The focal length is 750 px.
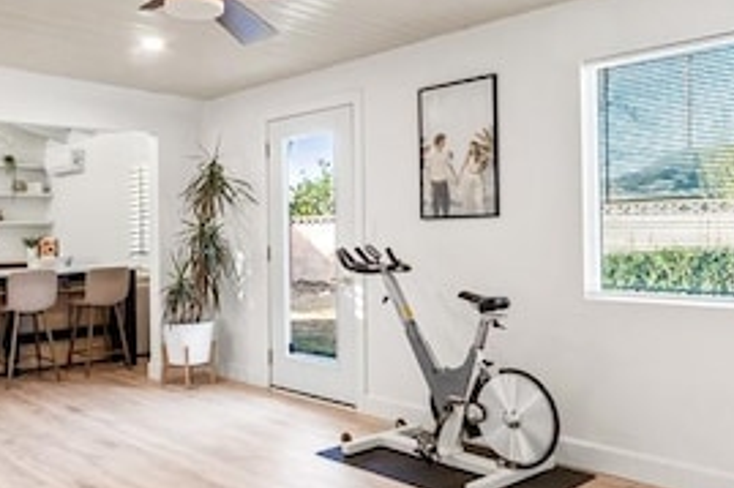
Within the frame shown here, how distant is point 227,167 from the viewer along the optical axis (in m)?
6.24

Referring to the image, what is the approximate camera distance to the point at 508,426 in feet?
13.2

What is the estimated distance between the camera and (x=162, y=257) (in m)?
6.27

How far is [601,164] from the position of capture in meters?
4.11

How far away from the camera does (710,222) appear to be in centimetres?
376

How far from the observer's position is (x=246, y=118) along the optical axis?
6.09 m

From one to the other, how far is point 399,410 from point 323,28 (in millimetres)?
2452

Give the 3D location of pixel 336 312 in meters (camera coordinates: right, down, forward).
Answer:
(-0.24, 0.49, 5.45)

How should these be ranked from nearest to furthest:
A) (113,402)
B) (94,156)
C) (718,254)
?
(718,254) < (113,402) < (94,156)

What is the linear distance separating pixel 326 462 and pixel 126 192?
4904 millimetres

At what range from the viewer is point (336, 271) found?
543cm

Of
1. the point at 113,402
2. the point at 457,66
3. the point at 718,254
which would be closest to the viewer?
the point at 718,254

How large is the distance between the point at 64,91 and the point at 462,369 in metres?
3.66

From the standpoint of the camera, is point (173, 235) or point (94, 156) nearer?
point (173, 235)

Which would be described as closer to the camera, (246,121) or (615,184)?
(615,184)

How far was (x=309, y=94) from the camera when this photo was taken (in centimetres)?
550

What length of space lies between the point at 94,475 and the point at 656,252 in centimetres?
305

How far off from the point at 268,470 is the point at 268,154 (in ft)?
9.02

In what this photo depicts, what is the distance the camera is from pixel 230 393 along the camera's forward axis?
5.74 metres

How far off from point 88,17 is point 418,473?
301cm

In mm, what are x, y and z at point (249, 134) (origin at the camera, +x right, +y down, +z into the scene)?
(-979, -896, 6065)

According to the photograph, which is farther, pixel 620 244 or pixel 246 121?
pixel 246 121

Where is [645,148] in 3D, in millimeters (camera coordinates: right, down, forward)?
(1381, -488, 3966)
